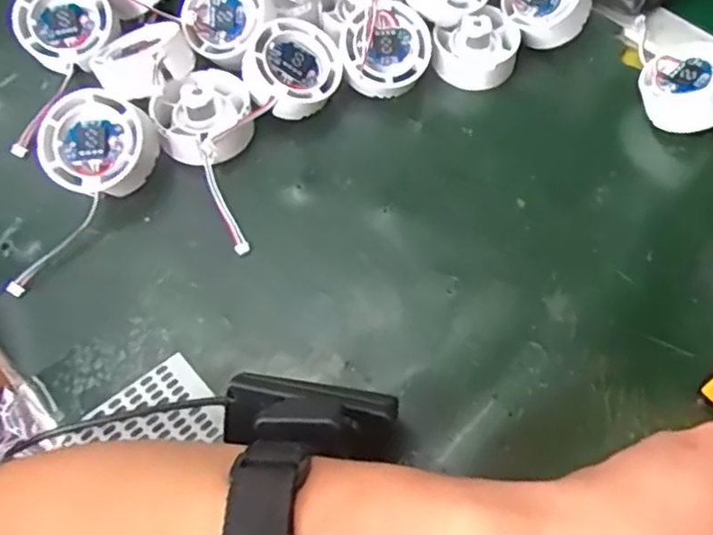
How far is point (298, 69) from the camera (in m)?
0.396
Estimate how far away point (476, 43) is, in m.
0.420
